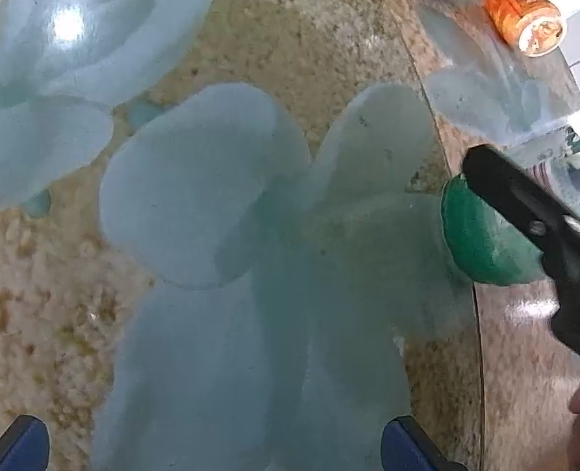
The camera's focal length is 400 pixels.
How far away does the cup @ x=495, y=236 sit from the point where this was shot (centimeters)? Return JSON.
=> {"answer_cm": 16.0}
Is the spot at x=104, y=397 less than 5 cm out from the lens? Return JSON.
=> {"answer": false}
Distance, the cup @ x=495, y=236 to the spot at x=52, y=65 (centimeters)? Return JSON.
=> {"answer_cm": 19.8}
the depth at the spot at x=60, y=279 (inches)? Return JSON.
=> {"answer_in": 4.6}
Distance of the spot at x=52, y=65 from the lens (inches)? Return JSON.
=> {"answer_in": 5.2}
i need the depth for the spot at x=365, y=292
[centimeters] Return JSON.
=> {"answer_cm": 16.5}
